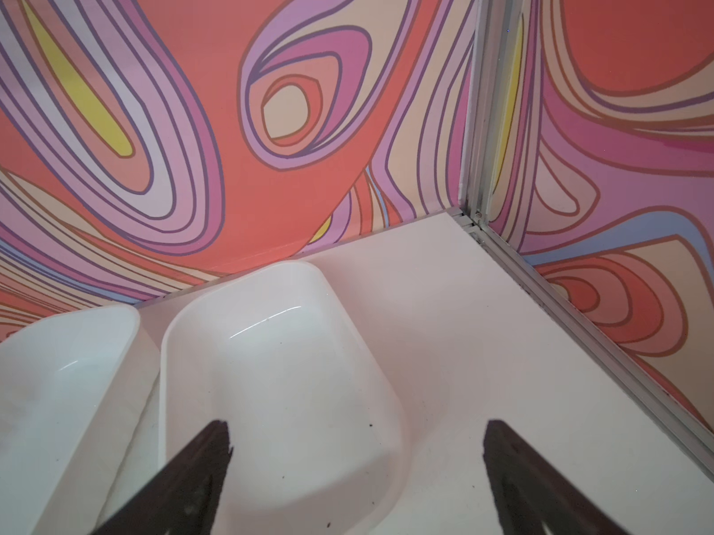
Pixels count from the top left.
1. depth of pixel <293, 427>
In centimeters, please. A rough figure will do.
27 cm
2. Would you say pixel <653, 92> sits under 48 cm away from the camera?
yes
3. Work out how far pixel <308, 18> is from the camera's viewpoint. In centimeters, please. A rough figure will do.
32 cm
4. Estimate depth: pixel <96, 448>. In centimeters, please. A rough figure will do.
24 cm
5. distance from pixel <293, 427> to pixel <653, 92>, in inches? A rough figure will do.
15 in
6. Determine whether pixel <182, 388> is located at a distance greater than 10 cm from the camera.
yes
